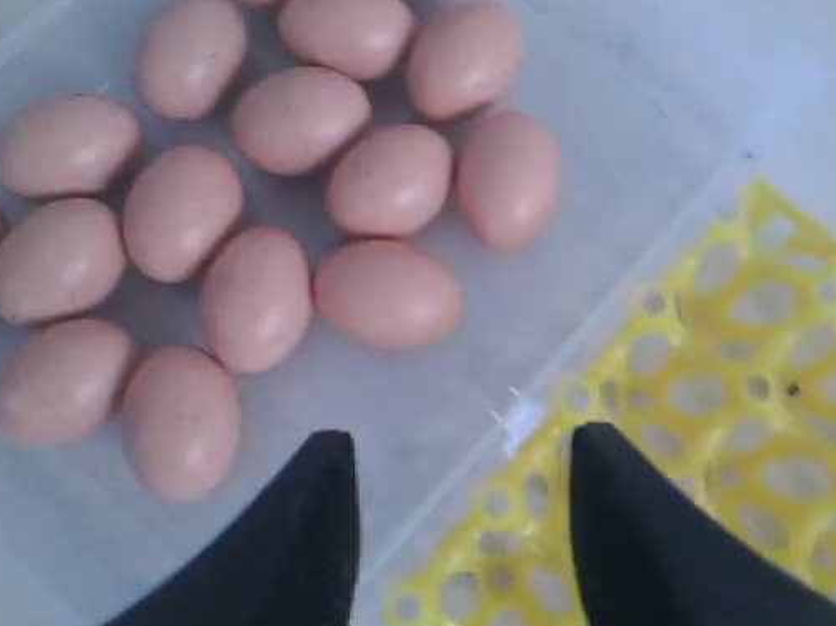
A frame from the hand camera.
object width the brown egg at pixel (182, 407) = 40 mm.
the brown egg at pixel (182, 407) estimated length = 57 mm.
